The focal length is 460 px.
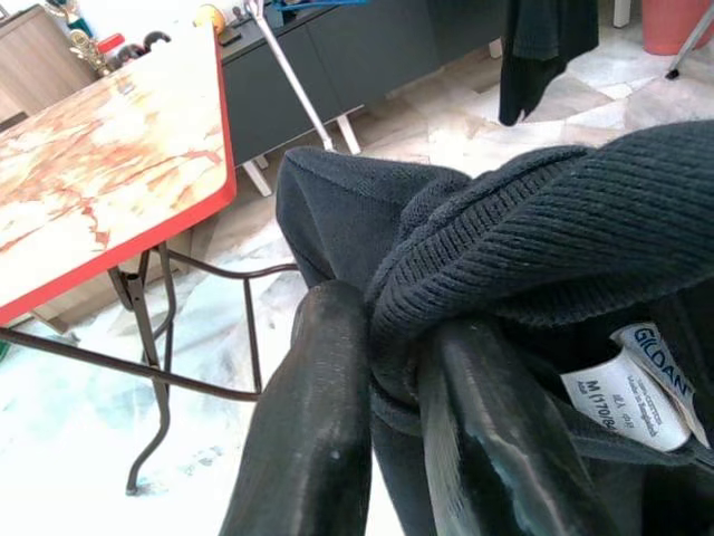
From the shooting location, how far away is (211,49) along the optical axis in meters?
0.897

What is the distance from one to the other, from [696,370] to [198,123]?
665 mm

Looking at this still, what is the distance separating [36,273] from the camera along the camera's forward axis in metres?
0.517

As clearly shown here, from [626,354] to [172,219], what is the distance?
1.564 feet

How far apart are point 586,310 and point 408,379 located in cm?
3.1

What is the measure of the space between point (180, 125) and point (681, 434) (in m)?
0.702

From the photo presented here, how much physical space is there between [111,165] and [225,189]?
284mm

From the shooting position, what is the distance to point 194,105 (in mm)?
695

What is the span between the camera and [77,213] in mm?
583

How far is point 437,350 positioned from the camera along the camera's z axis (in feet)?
0.225

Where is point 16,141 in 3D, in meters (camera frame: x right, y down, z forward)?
(-0.768, -0.281, 0.989)

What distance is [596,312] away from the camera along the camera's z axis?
2.76 inches

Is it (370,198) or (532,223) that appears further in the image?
(370,198)

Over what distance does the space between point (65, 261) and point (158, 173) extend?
15.1 centimetres

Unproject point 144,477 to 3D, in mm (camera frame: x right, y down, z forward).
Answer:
(-534, 509, 1093)

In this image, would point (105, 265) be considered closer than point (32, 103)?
Yes

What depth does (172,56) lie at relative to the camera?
980 millimetres

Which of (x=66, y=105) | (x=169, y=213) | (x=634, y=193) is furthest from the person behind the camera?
(x=66, y=105)

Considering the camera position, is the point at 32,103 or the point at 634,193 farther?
the point at 32,103

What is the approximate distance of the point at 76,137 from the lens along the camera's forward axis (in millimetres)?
829

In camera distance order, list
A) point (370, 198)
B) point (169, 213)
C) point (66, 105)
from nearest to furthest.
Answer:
point (370, 198) < point (169, 213) < point (66, 105)

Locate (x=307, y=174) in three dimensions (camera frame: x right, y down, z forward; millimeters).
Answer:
(-15, -25, 121)

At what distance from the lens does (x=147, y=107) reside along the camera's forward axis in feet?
2.572
